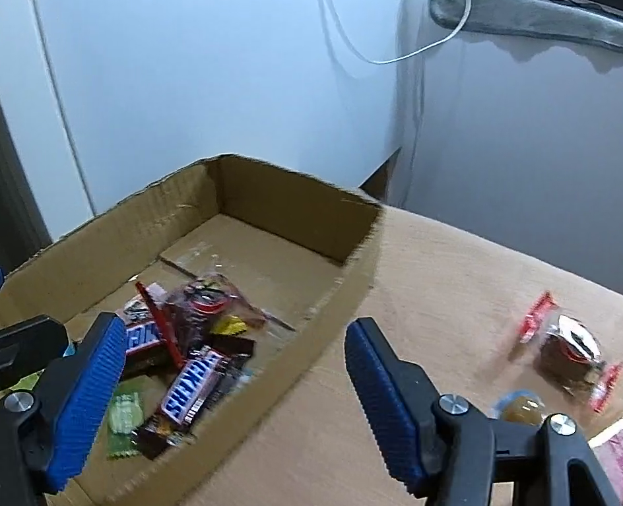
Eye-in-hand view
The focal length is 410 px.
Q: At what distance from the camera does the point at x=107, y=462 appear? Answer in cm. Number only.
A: 17.8
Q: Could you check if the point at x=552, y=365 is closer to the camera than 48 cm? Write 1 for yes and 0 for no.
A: 1
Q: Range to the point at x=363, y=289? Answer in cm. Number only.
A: 26.8
